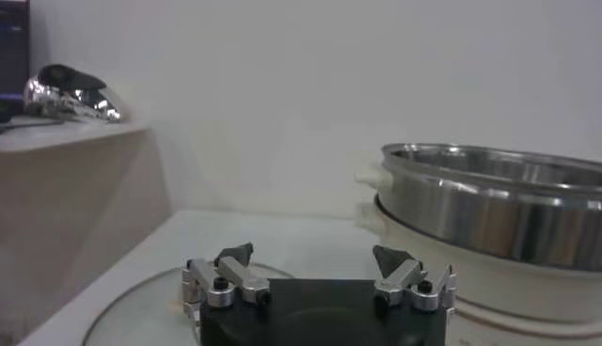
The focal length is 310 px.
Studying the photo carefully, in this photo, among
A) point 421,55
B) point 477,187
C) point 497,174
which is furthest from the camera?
point 421,55

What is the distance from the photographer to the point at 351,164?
729mm

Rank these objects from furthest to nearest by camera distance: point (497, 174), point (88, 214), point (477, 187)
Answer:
1. point (88, 214)
2. point (497, 174)
3. point (477, 187)

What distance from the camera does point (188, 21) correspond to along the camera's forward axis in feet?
2.223

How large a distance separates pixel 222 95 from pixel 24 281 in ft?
2.530

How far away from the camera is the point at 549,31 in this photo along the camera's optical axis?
64.5 cm

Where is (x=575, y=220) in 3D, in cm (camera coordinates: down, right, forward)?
(3.9, 23.0, 25.8)

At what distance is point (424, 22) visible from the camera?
651mm

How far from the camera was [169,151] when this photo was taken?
2.452ft

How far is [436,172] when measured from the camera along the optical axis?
311mm

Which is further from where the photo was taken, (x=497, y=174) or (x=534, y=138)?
(x=534, y=138)

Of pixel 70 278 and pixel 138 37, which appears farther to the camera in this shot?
pixel 70 278

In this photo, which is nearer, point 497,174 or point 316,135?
point 497,174

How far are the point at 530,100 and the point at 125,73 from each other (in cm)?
91.8

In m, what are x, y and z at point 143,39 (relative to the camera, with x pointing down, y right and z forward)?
(-0.303, -0.359, 0.693)

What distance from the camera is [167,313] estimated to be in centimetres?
41.2

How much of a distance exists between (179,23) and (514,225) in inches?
28.45

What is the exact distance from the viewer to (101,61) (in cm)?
70.9

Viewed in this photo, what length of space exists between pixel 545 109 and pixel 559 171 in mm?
327

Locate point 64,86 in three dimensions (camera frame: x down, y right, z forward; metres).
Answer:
(-0.183, -0.500, 0.642)

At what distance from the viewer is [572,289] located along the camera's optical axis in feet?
0.883

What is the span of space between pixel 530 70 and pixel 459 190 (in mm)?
559

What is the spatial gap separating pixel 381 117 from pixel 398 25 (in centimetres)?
19.5
